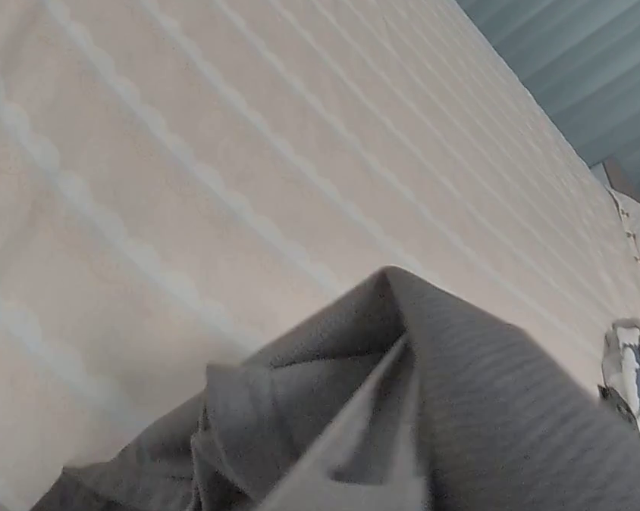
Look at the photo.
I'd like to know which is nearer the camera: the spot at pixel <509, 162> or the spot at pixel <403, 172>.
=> The spot at pixel <403, 172>
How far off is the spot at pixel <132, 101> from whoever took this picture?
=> 27.3 cm
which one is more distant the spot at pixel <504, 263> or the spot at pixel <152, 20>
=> The spot at pixel <504, 263>
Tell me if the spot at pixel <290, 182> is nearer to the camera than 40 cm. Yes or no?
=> Yes
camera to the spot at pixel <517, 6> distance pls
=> 106.3 cm
